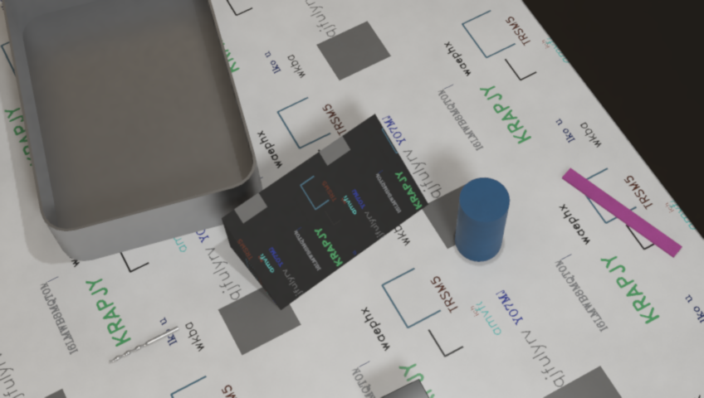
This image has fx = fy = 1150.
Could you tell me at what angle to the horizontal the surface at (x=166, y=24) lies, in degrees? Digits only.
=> 0
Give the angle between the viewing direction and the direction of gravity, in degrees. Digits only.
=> 27
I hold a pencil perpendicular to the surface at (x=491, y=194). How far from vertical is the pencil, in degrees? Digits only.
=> 0
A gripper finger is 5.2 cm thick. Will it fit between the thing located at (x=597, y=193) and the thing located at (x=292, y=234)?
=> Yes.
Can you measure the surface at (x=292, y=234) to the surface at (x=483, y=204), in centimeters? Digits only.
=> 14.9
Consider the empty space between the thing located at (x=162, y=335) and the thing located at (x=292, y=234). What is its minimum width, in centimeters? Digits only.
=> 6.9
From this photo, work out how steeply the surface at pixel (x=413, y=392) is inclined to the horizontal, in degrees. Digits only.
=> 0
